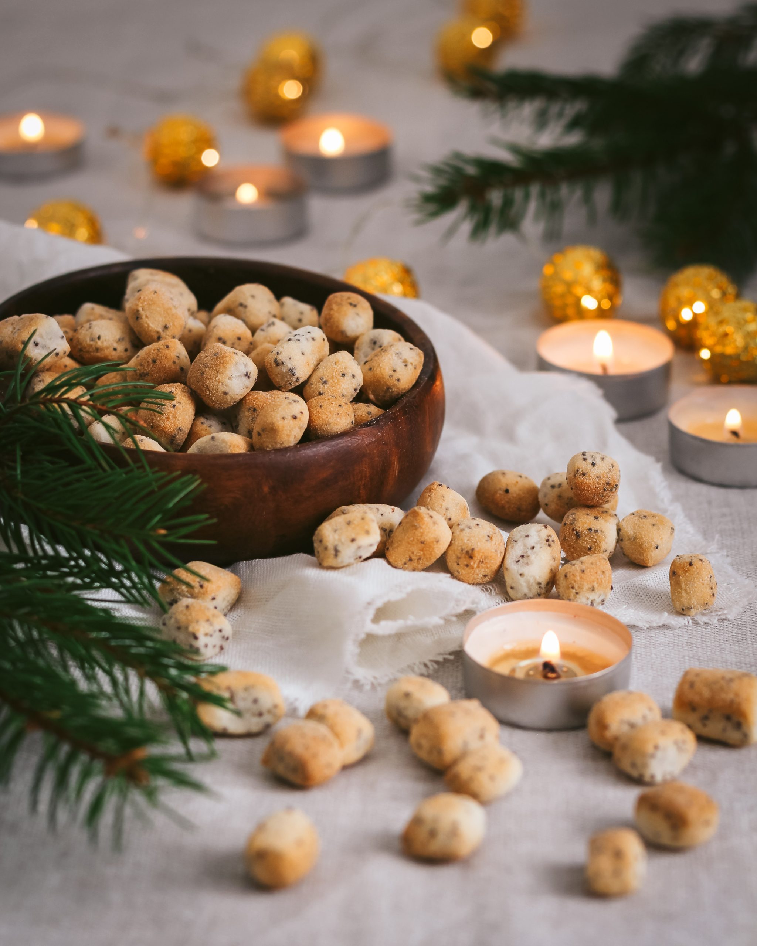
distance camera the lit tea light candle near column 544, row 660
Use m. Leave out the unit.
0.374
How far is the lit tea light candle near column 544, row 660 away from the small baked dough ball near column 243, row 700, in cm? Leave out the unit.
6.9
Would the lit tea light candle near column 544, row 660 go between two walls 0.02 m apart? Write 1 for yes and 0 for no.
0
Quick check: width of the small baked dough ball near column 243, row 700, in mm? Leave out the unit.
14
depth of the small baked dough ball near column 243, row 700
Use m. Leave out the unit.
0.362
